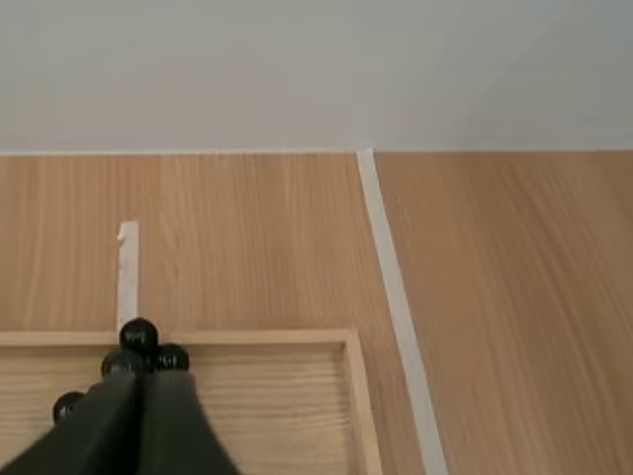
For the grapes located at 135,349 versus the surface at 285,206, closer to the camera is the grapes located at 135,349.
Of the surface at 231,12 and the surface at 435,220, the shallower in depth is the surface at 231,12.
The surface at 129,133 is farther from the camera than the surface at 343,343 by 2.7 inches.
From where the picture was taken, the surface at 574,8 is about 18.1 inches away.
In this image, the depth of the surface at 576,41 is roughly 18.9 inches.
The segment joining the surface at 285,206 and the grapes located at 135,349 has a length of 6.3 inches.
